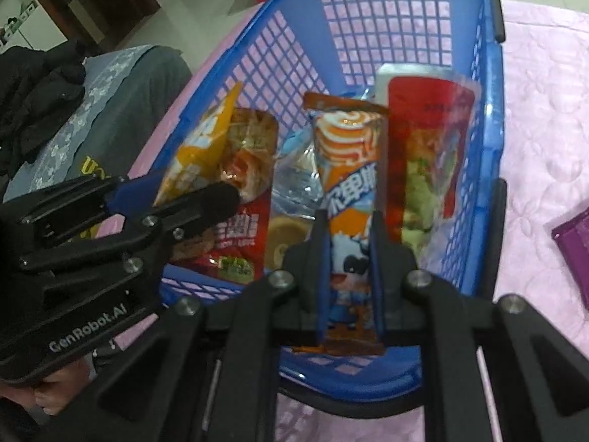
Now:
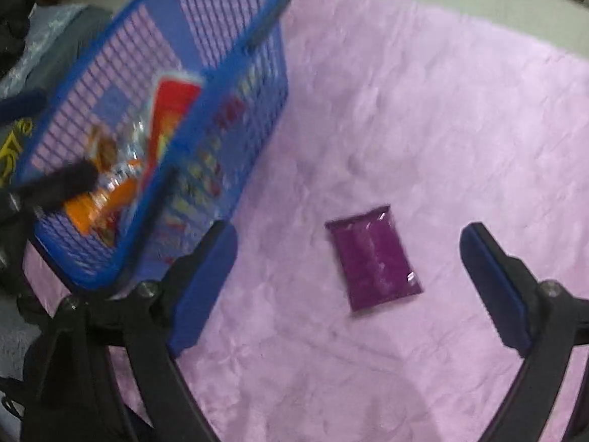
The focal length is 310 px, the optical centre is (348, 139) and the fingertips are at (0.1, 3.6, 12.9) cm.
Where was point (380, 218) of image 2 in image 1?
out of view
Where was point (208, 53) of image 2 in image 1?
[356, 67]
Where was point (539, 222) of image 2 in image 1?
out of view
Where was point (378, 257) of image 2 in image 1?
out of view
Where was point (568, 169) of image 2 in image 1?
out of view
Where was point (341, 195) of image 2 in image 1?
[552, 200]
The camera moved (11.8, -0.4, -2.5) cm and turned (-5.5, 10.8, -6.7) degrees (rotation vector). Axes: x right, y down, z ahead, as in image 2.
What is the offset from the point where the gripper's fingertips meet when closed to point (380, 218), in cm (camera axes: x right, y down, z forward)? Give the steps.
Same point in image 1: out of view, so can't triangulate
Depth ≈ 23.4 cm
Right of the camera ≈ 2.5 cm
Down from the camera ≈ 6.1 cm
From the fingertips = (right, down, depth) - fingertips = (2.5, 6.1, 23.4) - (0.1, 3.6, 12.9) = (2.4, 2.5, 10.5) cm
Between the fingers? no
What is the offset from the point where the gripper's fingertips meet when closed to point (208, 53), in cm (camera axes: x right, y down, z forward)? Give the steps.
Same point in image 1: (356, 67)
Lens distortion: too large to triangulate
Depth ≈ 30.7 cm
Right of the camera ≈ -15.3 cm
Down from the camera ≈ -9.5 cm
From the fingertips = (right, down, depth) - fingertips = (-15.3, -9.5, 30.7) - (0.1, 3.6, 12.9) = (-15.4, -13.1, 17.8) cm
Between the fingers? no
